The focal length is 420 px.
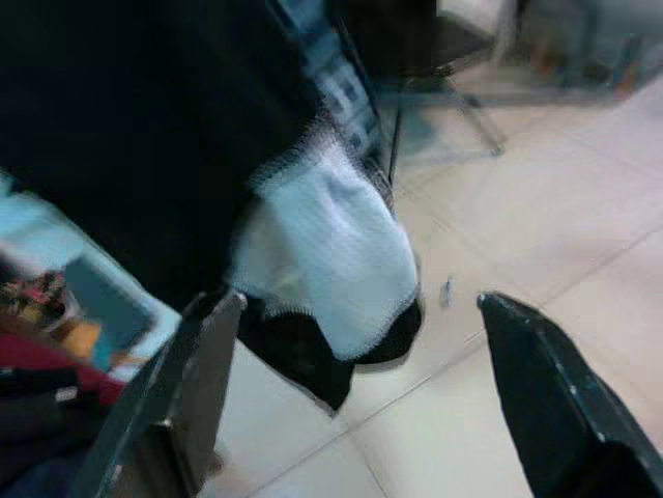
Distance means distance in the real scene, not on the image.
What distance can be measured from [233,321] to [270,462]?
0.91 metres

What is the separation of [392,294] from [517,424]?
0.12 metres

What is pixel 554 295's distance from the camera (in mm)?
1027

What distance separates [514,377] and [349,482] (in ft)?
2.89

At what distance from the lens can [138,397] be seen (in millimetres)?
70

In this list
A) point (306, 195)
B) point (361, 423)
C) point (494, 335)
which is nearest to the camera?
point (494, 335)

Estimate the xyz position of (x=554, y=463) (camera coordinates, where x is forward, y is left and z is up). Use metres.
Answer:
(0.075, -0.039, -0.039)

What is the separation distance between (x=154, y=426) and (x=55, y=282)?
0.98 metres

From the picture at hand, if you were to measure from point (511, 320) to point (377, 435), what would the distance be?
35.02 inches

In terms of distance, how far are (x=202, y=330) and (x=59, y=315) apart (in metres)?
0.95

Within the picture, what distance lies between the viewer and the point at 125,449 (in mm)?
62

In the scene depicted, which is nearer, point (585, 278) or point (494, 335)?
point (494, 335)

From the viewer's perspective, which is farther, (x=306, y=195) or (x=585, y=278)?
(x=585, y=278)

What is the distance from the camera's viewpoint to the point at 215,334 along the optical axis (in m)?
0.09

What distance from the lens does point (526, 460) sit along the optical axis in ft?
0.28

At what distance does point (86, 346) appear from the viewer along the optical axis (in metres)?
0.86

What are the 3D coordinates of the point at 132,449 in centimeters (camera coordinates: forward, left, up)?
(6.3, 3.0, -3.0)

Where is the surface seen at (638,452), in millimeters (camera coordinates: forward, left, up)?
(62, -45, -30)

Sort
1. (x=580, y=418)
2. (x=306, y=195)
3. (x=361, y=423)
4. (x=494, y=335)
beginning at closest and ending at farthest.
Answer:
(x=580, y=418)
(x=494, y=335)
(x=306, y=195)
(x=361, y=423)

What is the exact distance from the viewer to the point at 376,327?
0.22 metres

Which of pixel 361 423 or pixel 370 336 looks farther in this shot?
pixel 361 423

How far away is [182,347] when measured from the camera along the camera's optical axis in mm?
79

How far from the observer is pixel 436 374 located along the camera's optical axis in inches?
37.55
